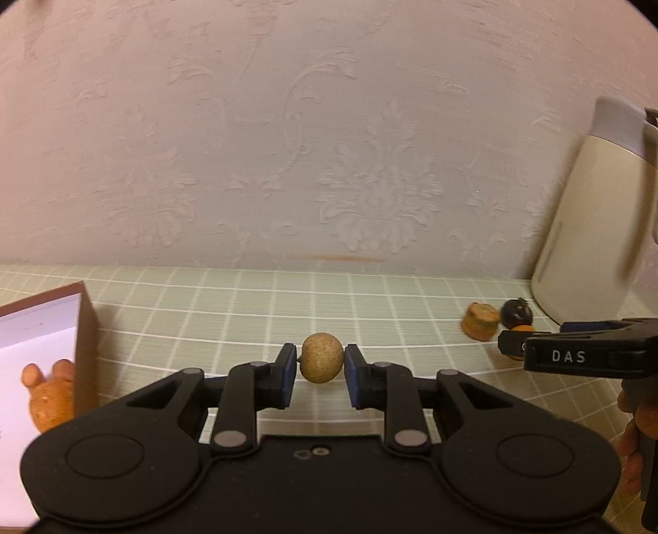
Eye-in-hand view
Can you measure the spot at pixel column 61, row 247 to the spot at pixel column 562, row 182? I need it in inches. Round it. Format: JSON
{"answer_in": 27}
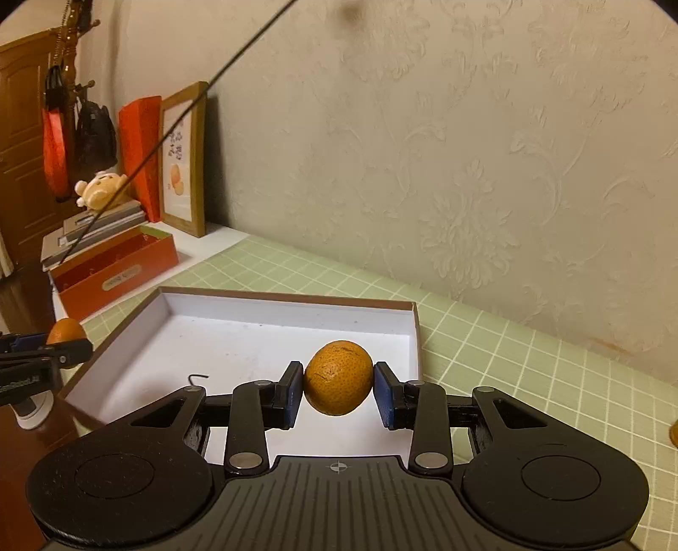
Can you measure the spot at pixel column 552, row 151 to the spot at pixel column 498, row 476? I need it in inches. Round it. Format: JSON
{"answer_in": 14}
